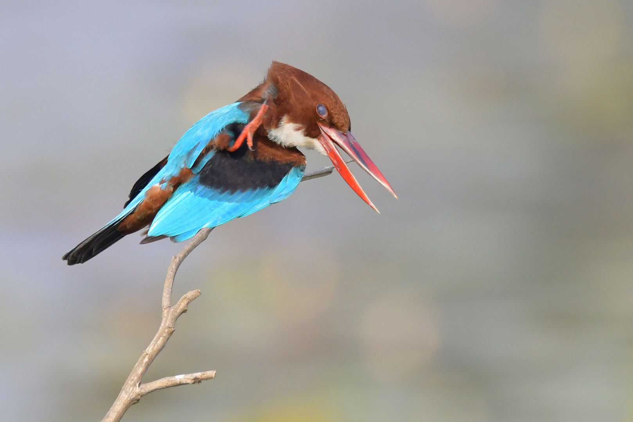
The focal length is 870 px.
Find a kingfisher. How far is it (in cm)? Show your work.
Position in the image: (236, 162)
Opposite edges: (64, 256), (343, 107)
Span in the image = sqrt((343 - 64)^2 + (256 - 107)^2) = 316 px
Actual span: about 18.5 cm
Distance = focal length * actual span / span in the image = 870 * 18.5 / 316 = 50.9 cm
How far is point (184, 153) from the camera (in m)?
0.51
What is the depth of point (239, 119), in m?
0.51
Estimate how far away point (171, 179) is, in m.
0.51
